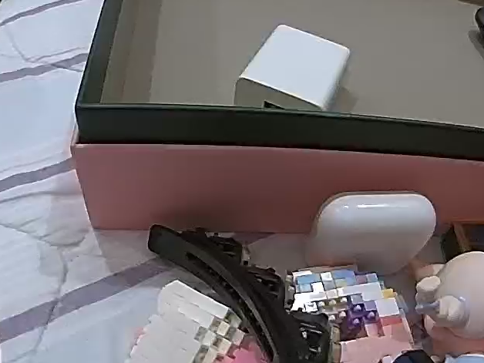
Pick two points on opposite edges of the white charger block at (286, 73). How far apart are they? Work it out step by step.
True span ≈ 3.9 cm
Endpoints: (249, 61), (336, 90)
Apparent span = √((336 − 249)² + (90 − 61)²) = 92 px
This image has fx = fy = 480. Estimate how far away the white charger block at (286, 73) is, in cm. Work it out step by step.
Depth = focal length × true span / apparent span = 480 × 3.9 / 92 = 20.3 cm
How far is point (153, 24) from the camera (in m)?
0.249
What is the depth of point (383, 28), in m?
0.261
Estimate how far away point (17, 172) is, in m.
0.189
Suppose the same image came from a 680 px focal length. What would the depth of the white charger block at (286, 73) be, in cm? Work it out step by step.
Depth = focal length × true span / apparent span = 680 × 3.9 / 92 = 28.8 cm
